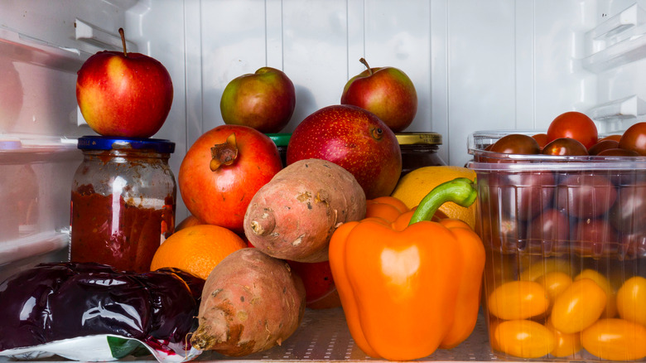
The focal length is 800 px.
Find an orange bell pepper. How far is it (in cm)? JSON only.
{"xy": [409, 276], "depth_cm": 44.9}
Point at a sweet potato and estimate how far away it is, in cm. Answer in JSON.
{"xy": [303, 210], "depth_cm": 45.9}
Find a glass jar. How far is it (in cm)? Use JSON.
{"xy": [122, 200], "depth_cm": 57.6}
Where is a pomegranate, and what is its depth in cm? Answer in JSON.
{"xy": [226, 173], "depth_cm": 55.5}
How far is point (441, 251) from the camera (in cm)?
45.3
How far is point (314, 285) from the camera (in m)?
0.54
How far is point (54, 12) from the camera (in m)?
0.61
